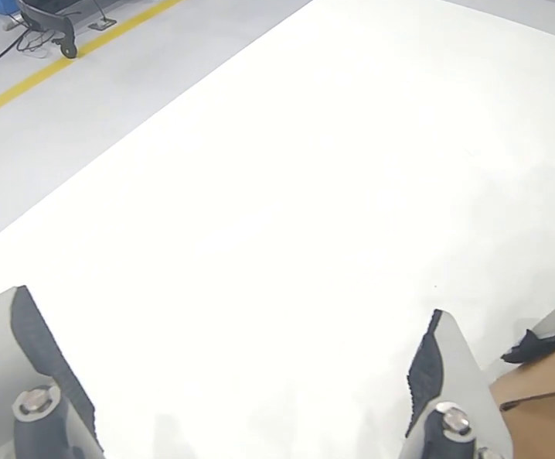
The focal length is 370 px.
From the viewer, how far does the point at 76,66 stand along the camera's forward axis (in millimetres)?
1841

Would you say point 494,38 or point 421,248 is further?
point 494,38

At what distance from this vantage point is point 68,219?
291mm

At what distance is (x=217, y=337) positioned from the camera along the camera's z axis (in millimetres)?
235

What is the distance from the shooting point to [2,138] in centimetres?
146.6

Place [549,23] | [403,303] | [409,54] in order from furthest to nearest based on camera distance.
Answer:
[549,23]
[409,54]
[403,303]

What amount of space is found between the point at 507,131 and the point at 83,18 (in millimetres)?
2501

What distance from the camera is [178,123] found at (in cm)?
38.5

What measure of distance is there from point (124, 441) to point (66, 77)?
2005mm

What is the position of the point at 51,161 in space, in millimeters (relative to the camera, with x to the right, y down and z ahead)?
(-839, -258, 1367)

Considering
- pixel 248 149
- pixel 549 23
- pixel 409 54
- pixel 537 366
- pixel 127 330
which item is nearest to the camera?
pixel 537 366

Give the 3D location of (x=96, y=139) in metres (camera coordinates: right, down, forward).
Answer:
(-0.700, -0.348, 1.454)

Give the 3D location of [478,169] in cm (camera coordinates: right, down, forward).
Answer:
(18.7, -5.5, 37.0)

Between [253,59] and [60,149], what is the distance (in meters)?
1.24

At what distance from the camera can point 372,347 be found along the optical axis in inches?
9.42

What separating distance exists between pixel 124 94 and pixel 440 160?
1.61 m

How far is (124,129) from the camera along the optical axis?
1.49m

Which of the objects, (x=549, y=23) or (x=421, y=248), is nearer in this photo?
(x=421, y=248)

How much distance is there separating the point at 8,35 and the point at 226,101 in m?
2.45

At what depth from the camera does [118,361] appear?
0.22 meters

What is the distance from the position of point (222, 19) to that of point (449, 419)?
239.0 centimetres

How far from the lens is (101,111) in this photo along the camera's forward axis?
5.177 ft

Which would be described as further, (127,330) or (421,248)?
(421,248)
